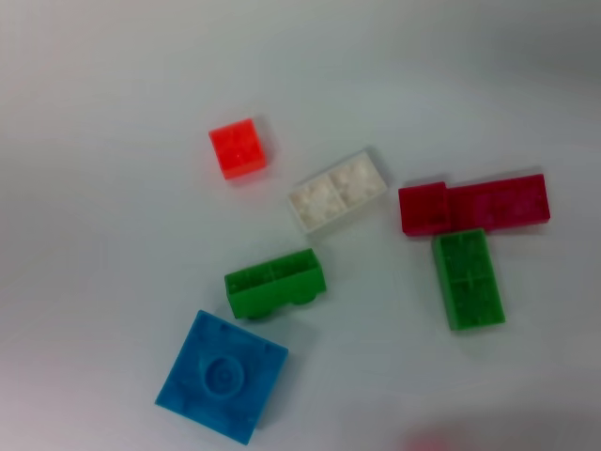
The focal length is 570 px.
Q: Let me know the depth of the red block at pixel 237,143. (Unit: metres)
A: 0.201 m
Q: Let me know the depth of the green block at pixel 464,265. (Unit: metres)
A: 0.194 m
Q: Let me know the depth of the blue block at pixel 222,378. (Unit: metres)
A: 0.183 m
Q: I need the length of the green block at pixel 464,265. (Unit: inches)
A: 1.2 in
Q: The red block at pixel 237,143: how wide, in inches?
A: 0.6 in
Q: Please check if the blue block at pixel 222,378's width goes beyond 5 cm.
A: nope
